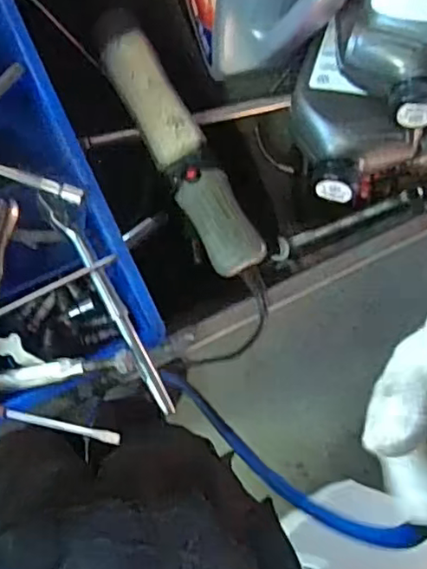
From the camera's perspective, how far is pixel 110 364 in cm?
48.7

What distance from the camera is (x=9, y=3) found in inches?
19.19

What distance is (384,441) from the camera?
0.769 feet

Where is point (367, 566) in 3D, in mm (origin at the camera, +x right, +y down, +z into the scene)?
(221, 425, 975)

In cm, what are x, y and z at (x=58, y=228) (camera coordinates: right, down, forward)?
(-14.3, -5.2, 52.3)

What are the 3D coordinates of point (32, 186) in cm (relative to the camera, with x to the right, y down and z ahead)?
(-16.4, -8.9, 51.1)

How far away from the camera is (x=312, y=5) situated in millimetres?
521

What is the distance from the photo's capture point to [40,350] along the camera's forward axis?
0.562 meters

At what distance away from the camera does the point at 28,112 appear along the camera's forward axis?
56.1 centimetres

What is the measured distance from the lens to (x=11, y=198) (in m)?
0.502

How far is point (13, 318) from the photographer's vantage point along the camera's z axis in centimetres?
55.2

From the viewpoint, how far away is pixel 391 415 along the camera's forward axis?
239 mm
